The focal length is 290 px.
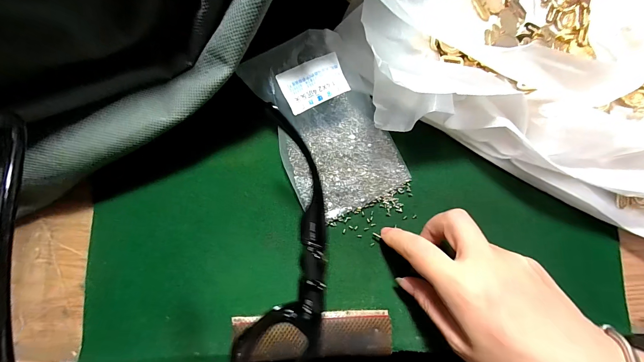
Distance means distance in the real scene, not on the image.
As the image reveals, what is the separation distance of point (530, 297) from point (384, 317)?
0.331ft

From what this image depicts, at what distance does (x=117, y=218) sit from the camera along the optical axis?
0.718 feet

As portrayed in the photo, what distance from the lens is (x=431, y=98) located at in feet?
0.663

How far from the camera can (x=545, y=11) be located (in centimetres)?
22.9

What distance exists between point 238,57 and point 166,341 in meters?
0.205

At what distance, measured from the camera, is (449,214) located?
7.64 inches

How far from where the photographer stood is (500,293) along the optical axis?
0.159 metres

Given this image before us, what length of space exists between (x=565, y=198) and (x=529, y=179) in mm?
32

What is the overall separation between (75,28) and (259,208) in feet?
0.505

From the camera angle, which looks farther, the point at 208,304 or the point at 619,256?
the point at 619,256

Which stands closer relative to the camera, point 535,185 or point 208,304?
point 208,304

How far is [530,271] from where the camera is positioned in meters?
0.168

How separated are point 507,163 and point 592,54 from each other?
9.7 centimetres

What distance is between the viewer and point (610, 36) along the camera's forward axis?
214 millimetres

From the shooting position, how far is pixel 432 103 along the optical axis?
0.202 meters

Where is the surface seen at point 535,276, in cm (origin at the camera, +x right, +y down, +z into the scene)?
(12.3, 5.5, 16.7)

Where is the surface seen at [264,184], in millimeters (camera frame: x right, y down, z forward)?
(-46, 3, 231)

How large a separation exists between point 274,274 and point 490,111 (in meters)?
0.207

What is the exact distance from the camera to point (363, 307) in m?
0.225

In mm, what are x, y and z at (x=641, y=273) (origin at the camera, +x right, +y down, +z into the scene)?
(267, 77, 242)
